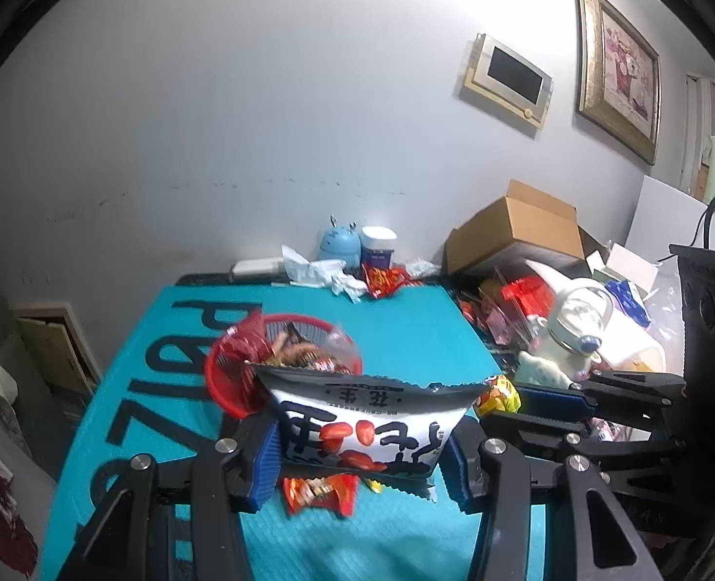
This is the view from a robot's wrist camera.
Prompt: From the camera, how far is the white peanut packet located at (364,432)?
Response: 82 millimetres

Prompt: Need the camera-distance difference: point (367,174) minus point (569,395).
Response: 465 millimetres

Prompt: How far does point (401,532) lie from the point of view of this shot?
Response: 210 millimetres

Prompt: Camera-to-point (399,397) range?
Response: 88 millimetres

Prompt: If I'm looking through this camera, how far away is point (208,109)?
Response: 459 millimetres

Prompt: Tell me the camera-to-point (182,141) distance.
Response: 478 millimetres

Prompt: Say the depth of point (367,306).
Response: 542 millimetres

